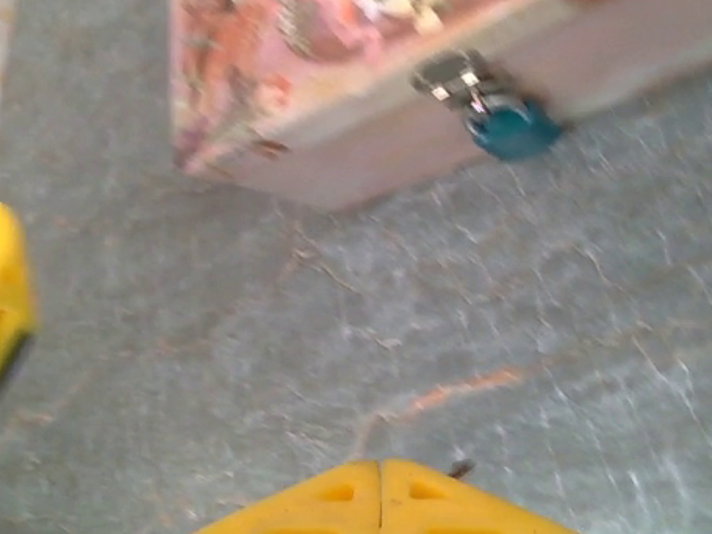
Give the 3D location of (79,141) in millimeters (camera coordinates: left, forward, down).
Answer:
(221, 497, -100)

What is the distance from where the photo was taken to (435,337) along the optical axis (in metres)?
0.260

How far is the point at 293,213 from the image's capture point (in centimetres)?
32.6

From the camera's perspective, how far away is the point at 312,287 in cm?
31.0

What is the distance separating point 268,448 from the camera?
1.034 ft

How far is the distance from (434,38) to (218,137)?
0.096 meters

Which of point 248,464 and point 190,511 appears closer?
point 248,464

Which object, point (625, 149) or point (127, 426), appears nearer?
point (625, 149)

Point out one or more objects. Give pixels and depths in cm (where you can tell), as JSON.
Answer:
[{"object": "key", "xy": [459, 469]}, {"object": "padlock", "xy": [510, 127], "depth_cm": 20.7}]

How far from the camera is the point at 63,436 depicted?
1.472 feet

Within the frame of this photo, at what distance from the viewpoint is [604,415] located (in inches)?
8.31

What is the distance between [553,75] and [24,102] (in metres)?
0.545

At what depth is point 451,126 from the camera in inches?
8.67

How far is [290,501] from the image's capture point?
0.255 ft

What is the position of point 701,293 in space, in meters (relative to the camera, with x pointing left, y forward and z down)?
(-0.114, 0.196, 0.009)

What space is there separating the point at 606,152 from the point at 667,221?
1.37 inches

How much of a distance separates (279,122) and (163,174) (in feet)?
0.735

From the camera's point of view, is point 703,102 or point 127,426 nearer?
point 703,102
